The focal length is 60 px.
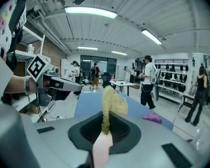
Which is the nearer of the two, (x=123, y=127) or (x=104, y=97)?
(x=123, y=127)

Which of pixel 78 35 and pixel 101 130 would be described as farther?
pixel 78 35

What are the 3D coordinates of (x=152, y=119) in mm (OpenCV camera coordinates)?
(284, 220, 248)

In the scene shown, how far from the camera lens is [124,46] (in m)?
3.03

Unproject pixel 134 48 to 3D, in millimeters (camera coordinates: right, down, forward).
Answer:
(1891, -2303, 3003)

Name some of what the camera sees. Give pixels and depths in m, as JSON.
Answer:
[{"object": "sponge", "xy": [111, 101], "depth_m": 0.115}]

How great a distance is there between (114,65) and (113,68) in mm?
267

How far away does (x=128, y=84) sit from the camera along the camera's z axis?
1.72 m

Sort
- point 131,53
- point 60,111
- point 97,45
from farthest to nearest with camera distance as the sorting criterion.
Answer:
point 131,53 > point 97,45 > point 60,111

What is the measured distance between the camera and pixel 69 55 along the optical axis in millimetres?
3973

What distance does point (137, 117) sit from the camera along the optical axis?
0.33 m

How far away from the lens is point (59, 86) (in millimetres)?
145

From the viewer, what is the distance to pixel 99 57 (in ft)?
14.53

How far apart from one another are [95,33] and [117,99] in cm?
303.9

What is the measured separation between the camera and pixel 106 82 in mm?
2607

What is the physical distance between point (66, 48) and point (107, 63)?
3222 mm

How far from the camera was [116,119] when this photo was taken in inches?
3.11

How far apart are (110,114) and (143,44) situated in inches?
146.98
